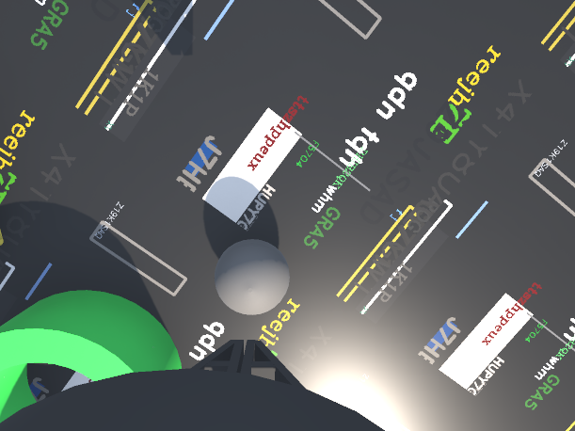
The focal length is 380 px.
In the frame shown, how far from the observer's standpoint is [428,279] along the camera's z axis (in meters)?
0.229

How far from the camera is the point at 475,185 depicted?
0.220 metres

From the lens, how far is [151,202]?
0.214m

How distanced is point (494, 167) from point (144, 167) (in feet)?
0.650

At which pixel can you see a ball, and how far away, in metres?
[251,277], 0.184 metres

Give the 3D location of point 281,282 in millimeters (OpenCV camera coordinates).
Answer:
(-3, 34, 192)

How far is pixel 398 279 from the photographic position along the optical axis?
22.8 centimetres

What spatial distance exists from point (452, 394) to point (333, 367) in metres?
0.079

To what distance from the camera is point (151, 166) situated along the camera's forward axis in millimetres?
211

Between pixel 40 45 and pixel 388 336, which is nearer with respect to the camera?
pixel 40 45

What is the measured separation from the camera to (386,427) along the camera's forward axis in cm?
24.6

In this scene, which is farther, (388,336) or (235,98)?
(388,336)

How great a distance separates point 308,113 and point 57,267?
0.550 ft

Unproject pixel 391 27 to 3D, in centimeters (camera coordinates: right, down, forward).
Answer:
(5.6, -10.0, 20.3)

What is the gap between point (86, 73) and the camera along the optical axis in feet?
0.660

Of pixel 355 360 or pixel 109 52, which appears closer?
pixel 109 52

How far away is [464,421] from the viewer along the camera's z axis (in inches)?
9.73

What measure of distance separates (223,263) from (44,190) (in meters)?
0.111
